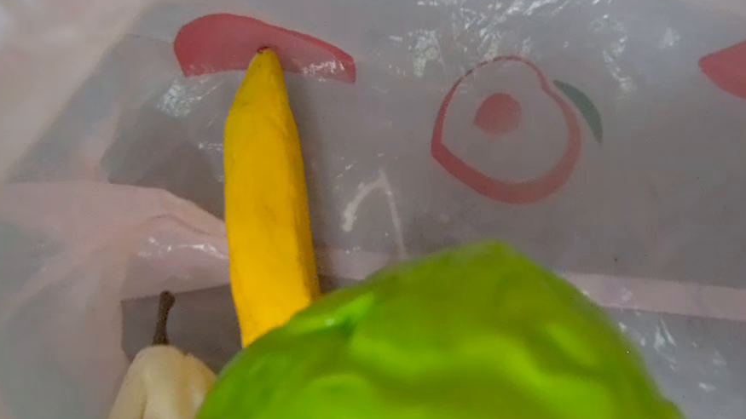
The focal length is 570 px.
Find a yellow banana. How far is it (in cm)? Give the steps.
Location: (268, 200)
Edges: (225, 201), (307, 191)
Apparent size = sqrt((307 - 225)^2 + (201 - 191)^2) = 83 px
Real size ≈ 2.5 cm
Depth = focal length * real size / apparent size = 570 * 2.5 / 83 = 17.2 cm
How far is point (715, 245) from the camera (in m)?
0.19
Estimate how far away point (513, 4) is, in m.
0.20
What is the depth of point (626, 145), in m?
0.20
